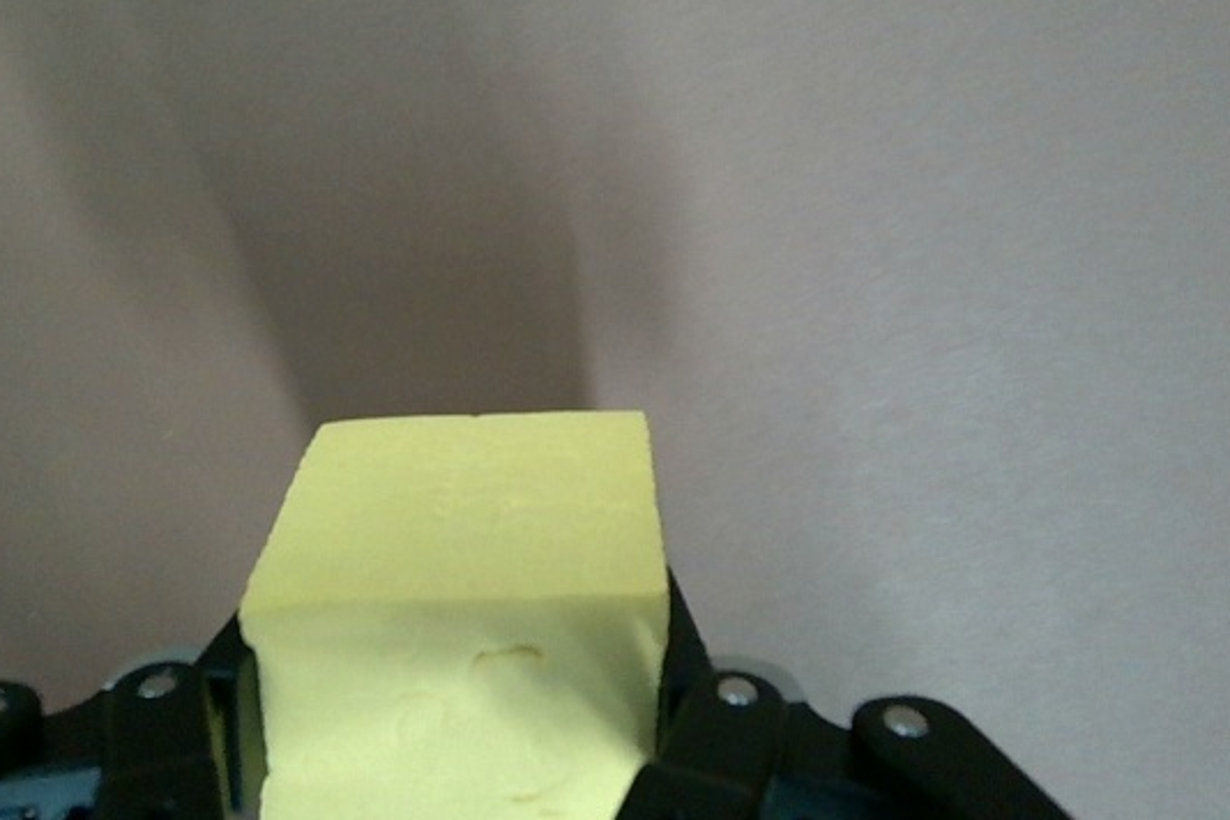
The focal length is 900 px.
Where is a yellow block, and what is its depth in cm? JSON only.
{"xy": [454, 606], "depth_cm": 11.5}
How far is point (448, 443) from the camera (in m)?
0.157
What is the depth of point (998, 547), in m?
0.208
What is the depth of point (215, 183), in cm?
21.7
